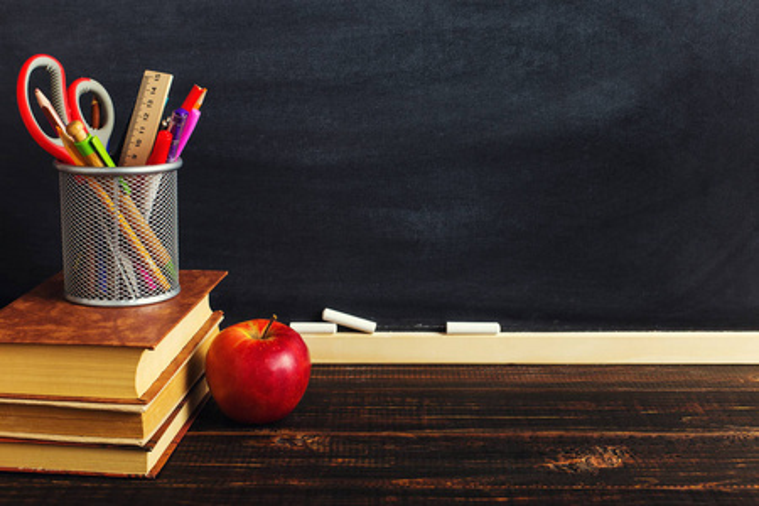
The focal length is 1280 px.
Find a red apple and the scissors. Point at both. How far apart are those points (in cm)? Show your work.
Red apple: at (257, 370), depth ≈ 93.2 cm
Scissors: at (61, 103), depth ≈ 95.3 cm
Difference across the image ≈ 24.5 cm
Depth difference = 95.3 - 93.2 = 2.1 cm
Distance = sqrt(difference across the image^2 + depth difference^2) = sqrt(24.5^2 + 2.1^2) = 24.6 cm
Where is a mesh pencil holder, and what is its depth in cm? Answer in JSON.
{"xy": [120, 233], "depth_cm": 93.3}
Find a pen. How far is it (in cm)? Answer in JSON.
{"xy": [183, 120], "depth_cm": 93.9}
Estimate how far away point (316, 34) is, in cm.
104.5
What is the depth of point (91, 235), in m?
0.935
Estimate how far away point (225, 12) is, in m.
1.041
